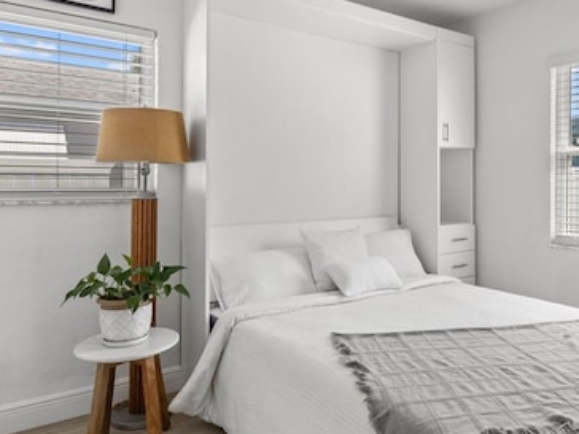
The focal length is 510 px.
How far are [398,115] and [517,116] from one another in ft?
2.94

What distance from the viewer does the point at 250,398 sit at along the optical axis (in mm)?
2287

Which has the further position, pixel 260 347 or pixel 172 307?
pixel 172 307

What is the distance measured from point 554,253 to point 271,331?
83.5 inches

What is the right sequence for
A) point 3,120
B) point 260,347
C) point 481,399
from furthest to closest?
point 3,120 → point 260,347 → point 481,399

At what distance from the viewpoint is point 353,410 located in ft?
5.50

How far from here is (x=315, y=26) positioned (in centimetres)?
336

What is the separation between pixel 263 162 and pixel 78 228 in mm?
1129

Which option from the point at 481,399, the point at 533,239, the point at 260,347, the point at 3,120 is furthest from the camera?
the point at 533,239

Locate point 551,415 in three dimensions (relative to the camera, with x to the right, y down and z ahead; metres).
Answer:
(0.75, 0.57, 1.39)

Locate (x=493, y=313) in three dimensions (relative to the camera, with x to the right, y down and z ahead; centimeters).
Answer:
(104, 49, 249)

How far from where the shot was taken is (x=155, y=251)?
281 cm

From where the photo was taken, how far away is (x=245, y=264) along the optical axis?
2982 mm

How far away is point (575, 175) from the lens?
3.24 m

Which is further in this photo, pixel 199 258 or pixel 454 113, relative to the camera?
pixel 454 113

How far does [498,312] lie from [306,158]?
65.1 inches

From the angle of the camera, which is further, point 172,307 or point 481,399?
point 172,307

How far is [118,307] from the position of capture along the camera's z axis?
2.38m

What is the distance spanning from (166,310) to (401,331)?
152 centimetres

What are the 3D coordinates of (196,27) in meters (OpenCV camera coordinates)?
(-0.51, -1.08, 2.96)

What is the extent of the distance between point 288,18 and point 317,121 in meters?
0.71

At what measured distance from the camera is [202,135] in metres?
2.91

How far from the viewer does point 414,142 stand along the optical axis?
3.78 meters
